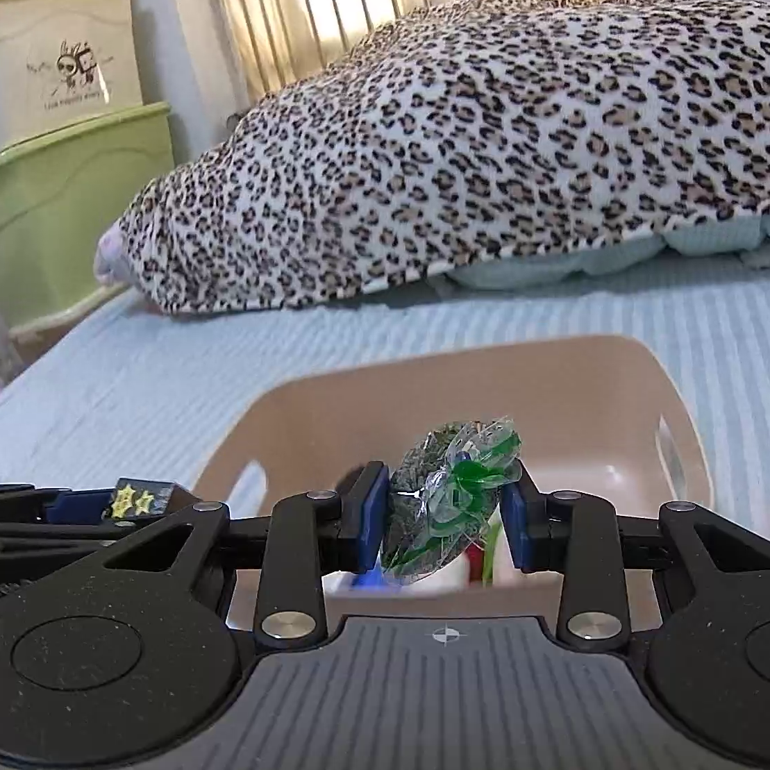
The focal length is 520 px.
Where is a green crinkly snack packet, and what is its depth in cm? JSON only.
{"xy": [448, 507], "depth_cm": 11.7}
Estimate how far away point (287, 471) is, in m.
0.395
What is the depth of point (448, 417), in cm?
39.6
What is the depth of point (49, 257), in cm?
96.6
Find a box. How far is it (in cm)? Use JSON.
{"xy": [143, 496], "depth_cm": 18.7}
